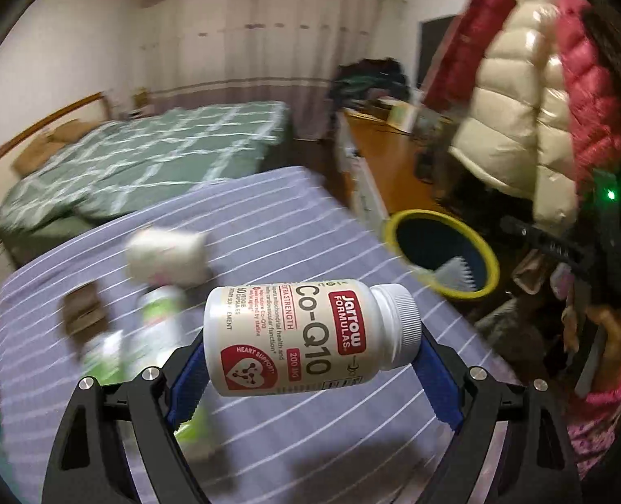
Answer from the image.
[request] Is there a grey checked tabletop in view?
[reply] yes
[request] Point to a red label, then give the depth in millimetres. Not visible? Then just say not visible.
[reply] <348, 322>, 86mm
[request] Could you check which is nearer to the camera, the surface at <222, 148> or the surface at <182, 301>?
[reply] the surface at <182, 301>
